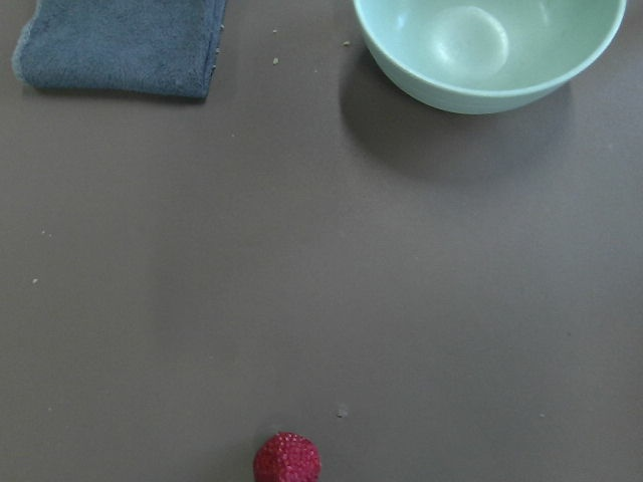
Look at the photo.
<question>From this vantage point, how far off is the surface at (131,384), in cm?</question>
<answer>That's 25.1 cm.</answer>
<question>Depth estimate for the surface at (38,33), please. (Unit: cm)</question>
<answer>Its depth is about 29.1 cm.</answer>
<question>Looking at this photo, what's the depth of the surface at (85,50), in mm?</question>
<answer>Looks like 286 mm.</answer>
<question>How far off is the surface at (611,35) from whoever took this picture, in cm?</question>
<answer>Estimated at 21.9 cm.</answer>
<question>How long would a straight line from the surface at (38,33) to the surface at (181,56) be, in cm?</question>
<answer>I'd say 9.5 cm.</answer>
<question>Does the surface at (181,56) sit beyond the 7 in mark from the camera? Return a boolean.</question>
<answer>True</answer>
